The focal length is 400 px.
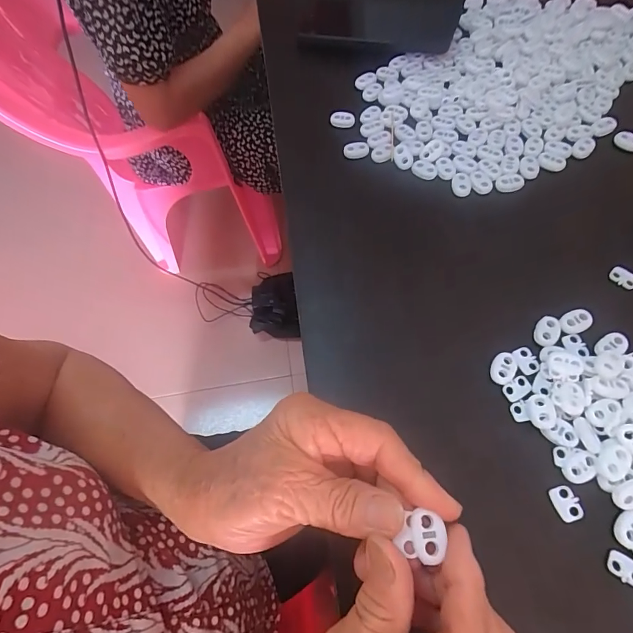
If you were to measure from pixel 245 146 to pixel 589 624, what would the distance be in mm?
915

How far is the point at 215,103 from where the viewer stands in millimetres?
876

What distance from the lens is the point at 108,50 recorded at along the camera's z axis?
2.130ft

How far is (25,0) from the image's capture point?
3.022ft

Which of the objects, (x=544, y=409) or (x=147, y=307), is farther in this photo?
(x=147, y=307)

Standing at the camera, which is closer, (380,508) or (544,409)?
(380,508)

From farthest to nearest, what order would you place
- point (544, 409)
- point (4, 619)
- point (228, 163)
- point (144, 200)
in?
point (144, 200)
point (228, 163)
point (544, 409)
point (4, 619)

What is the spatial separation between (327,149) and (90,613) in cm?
37.1

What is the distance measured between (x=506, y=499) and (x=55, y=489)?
253 millimetres

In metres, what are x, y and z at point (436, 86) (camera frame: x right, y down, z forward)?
(0.115, -0.219, 0.388)

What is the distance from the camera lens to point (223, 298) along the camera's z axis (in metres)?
1.150

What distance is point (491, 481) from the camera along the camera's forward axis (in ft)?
0.787

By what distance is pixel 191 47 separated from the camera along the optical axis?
2.591 ft

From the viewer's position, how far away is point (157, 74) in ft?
2.198

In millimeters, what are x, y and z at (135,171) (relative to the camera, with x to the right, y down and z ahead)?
(-461, -368, 1051)

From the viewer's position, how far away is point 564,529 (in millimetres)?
224

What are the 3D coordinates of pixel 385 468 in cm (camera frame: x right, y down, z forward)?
(3.1, 6.9, 18.0)

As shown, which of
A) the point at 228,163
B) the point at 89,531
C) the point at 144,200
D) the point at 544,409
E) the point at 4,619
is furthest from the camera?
the point at 144,200

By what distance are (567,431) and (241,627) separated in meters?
0.259

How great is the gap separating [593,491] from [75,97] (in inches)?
47.11

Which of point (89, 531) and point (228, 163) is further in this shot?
point (228, 163)

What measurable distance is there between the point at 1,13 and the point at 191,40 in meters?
0.469

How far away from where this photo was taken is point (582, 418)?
0.243 m
